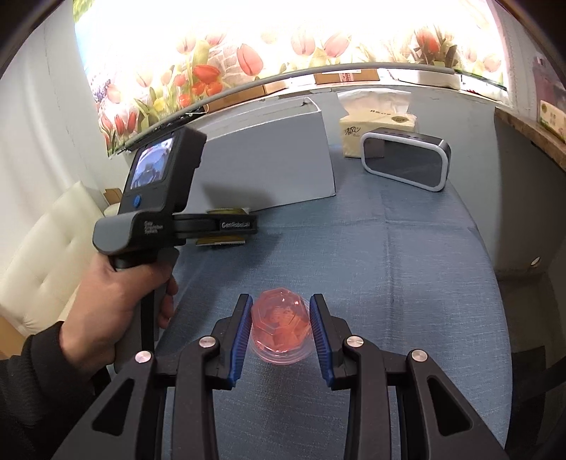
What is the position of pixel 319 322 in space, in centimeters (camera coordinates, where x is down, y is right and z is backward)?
(3.6, 1.9, -9.5)

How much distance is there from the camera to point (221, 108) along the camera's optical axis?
58.9 centimetres

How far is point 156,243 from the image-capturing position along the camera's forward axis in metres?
0.129

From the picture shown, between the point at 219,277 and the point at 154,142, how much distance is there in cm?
15.9

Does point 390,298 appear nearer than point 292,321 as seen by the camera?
No

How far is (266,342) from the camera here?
4.62 inches

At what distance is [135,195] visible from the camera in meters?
0.154

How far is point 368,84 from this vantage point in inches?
15.36

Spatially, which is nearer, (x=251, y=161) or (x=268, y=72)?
(x=251, y=161)

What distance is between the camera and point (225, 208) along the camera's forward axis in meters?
0.307

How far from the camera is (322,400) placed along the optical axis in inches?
4.74

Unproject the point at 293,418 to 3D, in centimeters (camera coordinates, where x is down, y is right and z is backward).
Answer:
(12.1, 1.0, -11.5)

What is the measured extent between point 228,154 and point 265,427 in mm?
285

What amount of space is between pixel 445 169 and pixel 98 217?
59.74 inches

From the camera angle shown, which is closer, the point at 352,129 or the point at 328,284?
the point at 328,284

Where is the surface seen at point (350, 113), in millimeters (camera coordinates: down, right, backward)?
(-235, 129, -326)

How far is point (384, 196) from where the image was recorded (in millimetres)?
263

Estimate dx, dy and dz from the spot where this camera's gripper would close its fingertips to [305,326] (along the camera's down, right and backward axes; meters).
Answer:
(0.010, 0.014, 0.012)

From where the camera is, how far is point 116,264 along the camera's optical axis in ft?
0.412

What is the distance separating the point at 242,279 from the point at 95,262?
14.6 cm

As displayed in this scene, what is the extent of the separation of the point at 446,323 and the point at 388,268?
0.253 ft

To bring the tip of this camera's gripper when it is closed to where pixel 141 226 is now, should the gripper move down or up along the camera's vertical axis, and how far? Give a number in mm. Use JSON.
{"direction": "up", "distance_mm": 48}

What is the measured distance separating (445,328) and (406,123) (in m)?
0.301

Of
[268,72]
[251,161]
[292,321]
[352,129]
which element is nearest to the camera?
[292,321]

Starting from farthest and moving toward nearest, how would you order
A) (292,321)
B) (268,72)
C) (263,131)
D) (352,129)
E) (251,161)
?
(268,72), (352,129), (251,161), (263,131), (292,321)

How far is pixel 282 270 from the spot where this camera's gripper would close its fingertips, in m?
0.090

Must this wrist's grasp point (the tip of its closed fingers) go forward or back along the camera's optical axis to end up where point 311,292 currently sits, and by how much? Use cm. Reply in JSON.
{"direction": "forward", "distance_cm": 6.2}
